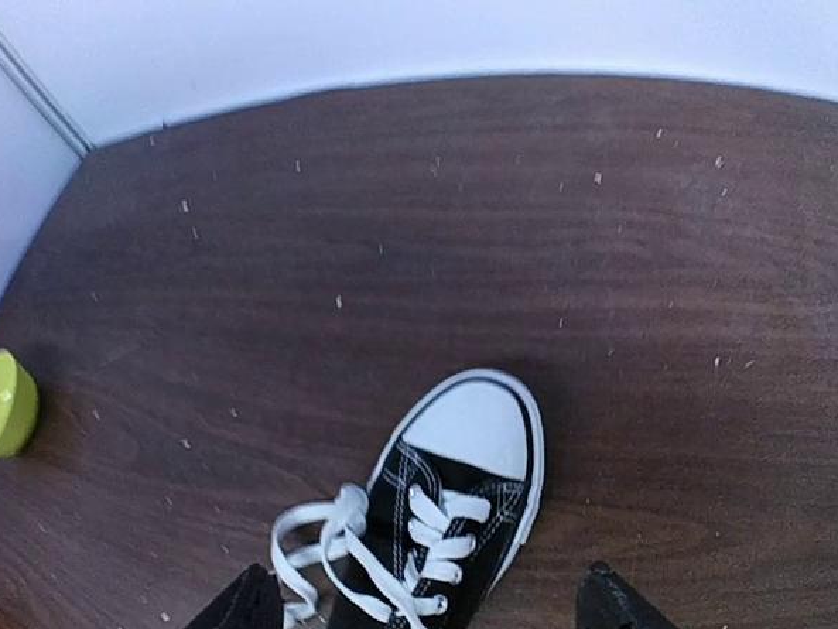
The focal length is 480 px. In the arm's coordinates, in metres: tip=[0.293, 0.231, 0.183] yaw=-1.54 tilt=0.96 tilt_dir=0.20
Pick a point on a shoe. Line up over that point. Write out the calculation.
Shoe: at (441, 522)
Spot straight below the gripper: (496, 587)
Error right in the picture ≈ -0.022 m
Error up in the picture ≈ 0.033 m
Picture right, in the arm's axes = (cos(yaw), sin(yaw)) = (cos(-1.54), sin(-1.54)) = (0.031, -1.000)
Picture up, in the arm's axes = (-sin(yaw), cos(yaw)) = (1.000, 0.031)
Move = error right × picture right + error up × picture up = -0.022 × (0.031, -1.000) + 0.033 × (1.000, 0.031) = (0.032, 0.023) m
Target = tip + move = (0.293, 0.231) + (0.032, 0.023) = (0.325, 0.254) m
Distance to move = √(0.032² + 0.023²) = 0.039 m
Lined up already (within 0.02 m)? 0.039 ≥ 0.02, so no
